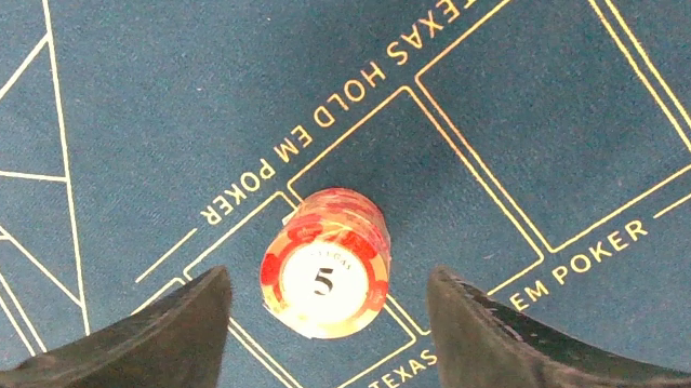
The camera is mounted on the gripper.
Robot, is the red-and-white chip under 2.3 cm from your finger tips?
Yes
